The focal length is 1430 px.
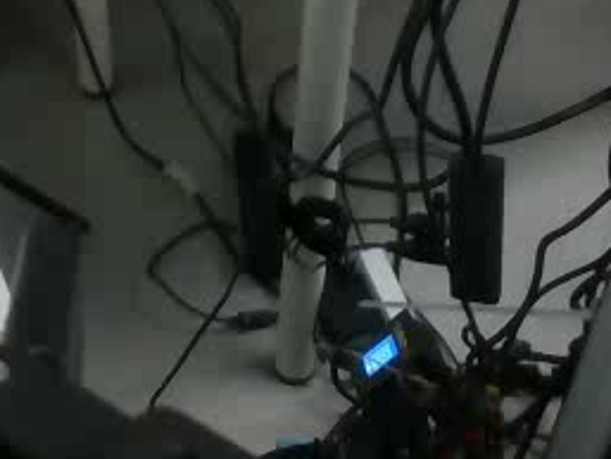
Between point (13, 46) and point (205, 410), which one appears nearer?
point (205, 410)

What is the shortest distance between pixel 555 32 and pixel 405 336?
0.88 meters

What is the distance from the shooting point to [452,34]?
1855 mm

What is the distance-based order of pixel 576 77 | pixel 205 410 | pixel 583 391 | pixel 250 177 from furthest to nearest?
pixel 576 77, pixel 250 177, pixel 205 410, pixel 583 391

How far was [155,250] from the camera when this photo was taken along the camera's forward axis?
60.80 inches

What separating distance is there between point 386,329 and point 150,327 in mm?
408

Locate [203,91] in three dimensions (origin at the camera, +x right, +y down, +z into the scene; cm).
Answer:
(-12.1, -16.4, 170.8)

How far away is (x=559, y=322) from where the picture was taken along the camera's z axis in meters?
1.54

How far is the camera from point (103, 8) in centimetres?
159.9

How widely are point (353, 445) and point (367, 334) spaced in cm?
38.2

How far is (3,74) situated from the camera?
1.69 meters

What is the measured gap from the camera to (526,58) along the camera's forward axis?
1855mm

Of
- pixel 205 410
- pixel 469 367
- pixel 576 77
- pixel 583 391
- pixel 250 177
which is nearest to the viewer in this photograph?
pixel 583 391

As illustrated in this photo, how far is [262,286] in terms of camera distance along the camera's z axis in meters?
1.54

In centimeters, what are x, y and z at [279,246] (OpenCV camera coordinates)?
(-2.8, 1.8, 154.7)

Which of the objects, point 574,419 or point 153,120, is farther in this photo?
point 153,120

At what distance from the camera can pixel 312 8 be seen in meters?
1.08

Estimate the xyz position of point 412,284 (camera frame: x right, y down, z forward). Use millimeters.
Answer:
(113, 58, 1566)

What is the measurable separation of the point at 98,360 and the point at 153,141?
0.30 meters

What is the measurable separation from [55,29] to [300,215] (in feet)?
2.73

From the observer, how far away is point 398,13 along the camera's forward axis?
1861 mm

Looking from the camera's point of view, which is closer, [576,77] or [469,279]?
[469,279]

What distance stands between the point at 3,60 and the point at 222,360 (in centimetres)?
49.3
